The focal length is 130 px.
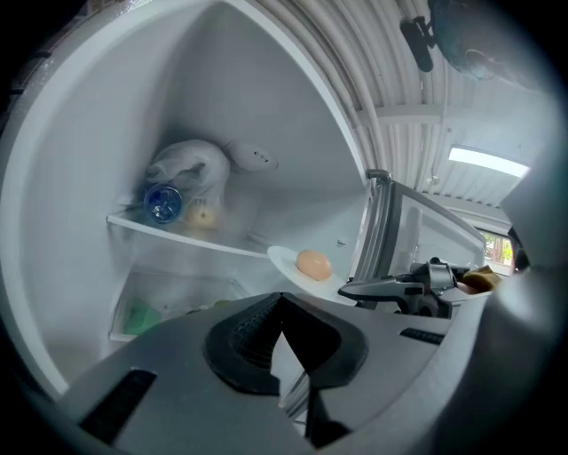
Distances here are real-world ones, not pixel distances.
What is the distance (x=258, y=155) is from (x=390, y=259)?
0.356 m

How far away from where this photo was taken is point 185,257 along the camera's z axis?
0.396 meters

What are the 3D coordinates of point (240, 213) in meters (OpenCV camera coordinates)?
(-0.170, -0.056, 0.514)

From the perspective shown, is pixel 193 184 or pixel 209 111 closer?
pixel 209 111

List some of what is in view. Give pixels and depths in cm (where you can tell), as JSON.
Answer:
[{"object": "plate", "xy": [284, 260]}, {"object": "glass shelf", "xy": [186, 238]}, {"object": "plastic bag", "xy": [192, 168], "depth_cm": 21.8}, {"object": "blue-capped bottle", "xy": [161, 203], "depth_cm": 17.3}]

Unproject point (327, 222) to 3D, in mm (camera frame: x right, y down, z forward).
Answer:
(117, -14, 346)

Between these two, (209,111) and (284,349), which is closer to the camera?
(209,111)

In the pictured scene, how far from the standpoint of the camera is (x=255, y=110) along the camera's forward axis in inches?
6.22

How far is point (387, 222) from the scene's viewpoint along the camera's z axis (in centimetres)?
25.2

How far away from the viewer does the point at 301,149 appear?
0.735ft

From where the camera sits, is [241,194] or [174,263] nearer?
[174,263]

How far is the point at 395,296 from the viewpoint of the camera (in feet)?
0.394

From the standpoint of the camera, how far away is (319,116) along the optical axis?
146mm

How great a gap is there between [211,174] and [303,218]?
27.1 cm

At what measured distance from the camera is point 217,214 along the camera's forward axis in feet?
1.189

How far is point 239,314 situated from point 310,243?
1.017 feet

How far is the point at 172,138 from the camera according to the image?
223mm

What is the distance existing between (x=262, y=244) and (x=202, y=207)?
9.70 inches
